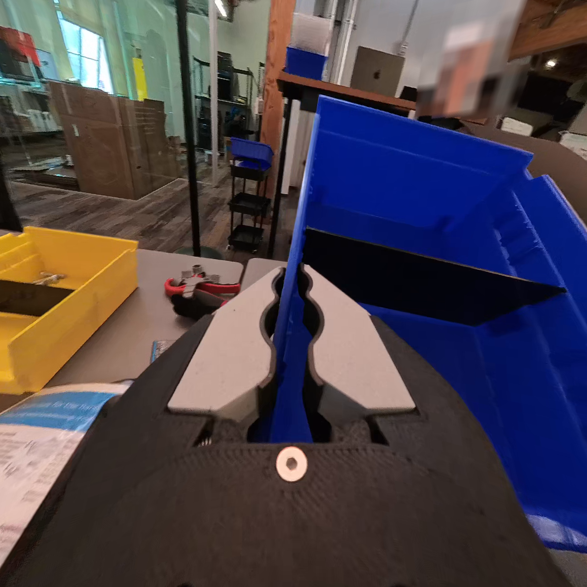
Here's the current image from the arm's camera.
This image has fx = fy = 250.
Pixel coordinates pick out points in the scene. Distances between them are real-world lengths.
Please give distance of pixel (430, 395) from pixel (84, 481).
It's about 3.2 inches.

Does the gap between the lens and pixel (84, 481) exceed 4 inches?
nope

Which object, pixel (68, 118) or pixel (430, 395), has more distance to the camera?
It's pixel (68, 118).

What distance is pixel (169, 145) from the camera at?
That's 135.9 inches.

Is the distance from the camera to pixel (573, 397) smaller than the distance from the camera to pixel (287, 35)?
yep

